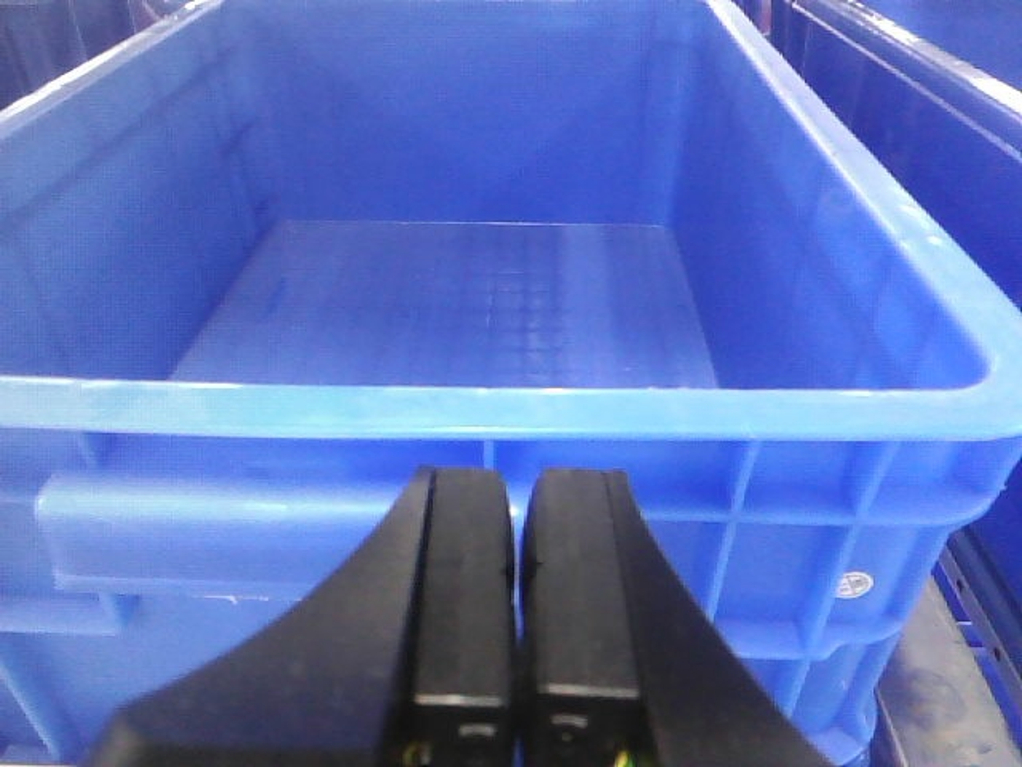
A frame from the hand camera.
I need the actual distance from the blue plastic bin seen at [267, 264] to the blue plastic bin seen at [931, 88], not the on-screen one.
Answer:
The distance from the blue plastic bin seen at [267, 264] to the blue plastic bin seen at [931, 88] is 0.394 m.
